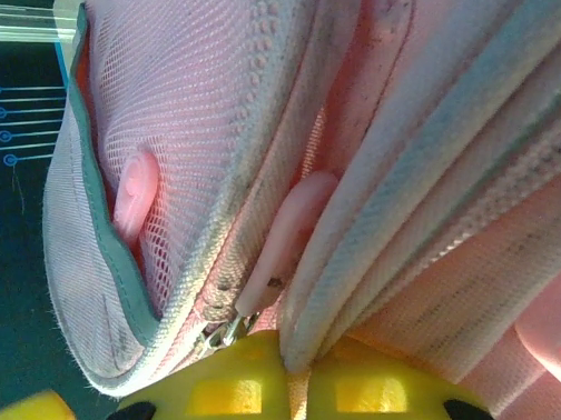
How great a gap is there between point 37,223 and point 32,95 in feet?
0.67

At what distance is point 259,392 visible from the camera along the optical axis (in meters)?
0.07

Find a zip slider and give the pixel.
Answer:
(225, 331)

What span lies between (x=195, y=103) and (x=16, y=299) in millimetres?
665

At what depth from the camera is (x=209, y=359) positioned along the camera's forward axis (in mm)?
78

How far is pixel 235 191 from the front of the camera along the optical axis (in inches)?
3.31

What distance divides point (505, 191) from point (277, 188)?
0.04 metres

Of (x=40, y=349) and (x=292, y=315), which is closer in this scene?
(x=292, y=315)

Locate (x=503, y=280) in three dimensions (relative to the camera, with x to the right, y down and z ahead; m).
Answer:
(0.035, 0.011, 0.067)

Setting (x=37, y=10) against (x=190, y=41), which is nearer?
(x=190, y=41)

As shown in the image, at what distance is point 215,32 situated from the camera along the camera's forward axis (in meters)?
0.09

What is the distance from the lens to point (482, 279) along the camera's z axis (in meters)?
0.07

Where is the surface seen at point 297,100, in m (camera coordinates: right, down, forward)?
(0.003, -0.020, 0.077)

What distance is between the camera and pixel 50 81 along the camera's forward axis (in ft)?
2.28

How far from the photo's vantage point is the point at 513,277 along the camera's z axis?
6.7 cm

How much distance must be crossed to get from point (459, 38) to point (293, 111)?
3.1 centimetres

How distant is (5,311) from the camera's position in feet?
2.05

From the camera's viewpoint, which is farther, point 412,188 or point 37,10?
point 37,10
